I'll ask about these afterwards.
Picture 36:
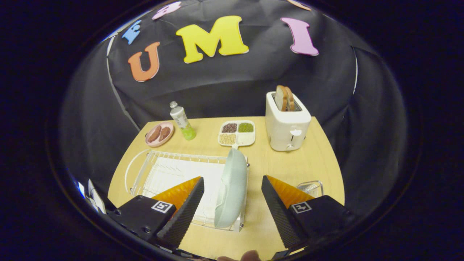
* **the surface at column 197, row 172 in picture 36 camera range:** 37.9 cm
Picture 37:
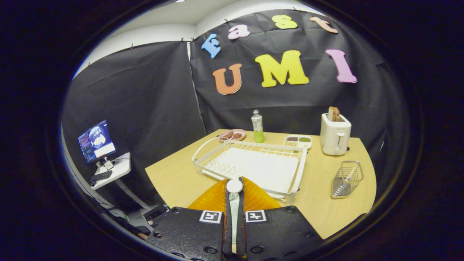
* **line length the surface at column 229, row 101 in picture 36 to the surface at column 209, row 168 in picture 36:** 41.5 cm
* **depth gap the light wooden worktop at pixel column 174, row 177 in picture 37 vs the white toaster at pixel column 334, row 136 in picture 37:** 7.4 cm
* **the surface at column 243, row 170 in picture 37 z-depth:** 42.1 cm
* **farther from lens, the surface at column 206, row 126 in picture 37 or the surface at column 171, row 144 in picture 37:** the surface at column 206, row 126 in picture 37
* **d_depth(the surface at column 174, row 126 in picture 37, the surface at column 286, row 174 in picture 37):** 55.1 cm
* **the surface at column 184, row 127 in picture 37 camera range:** 99.4 cm
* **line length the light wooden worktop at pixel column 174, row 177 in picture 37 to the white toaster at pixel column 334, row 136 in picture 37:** 72.2 cm
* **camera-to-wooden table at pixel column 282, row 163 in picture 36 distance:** 39.3 cm
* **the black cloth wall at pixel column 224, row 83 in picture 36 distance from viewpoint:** 53.5 cm
